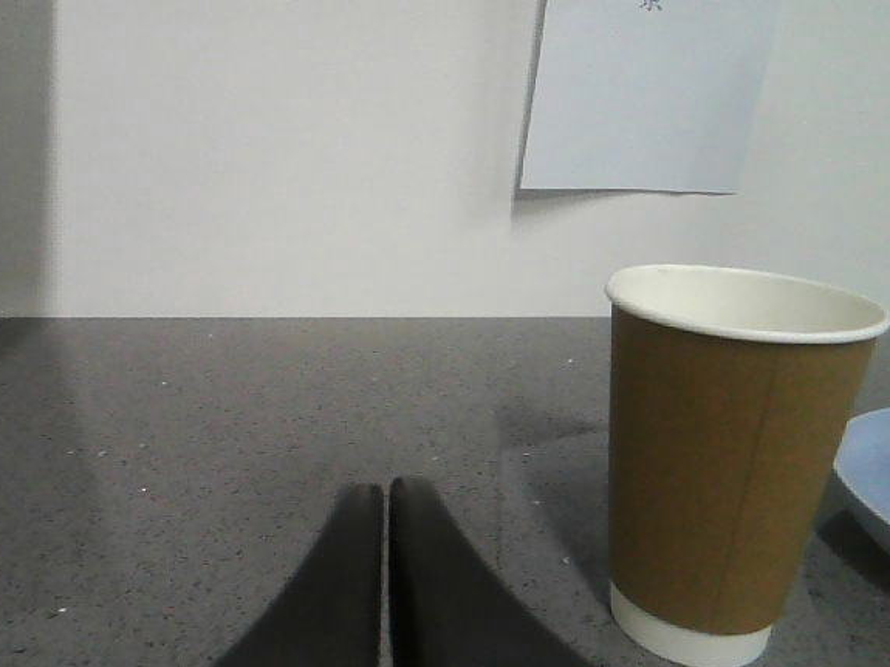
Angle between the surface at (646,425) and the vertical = 6 deg
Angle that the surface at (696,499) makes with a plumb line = 7 deg
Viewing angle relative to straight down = 73 deg
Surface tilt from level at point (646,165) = 89 deg
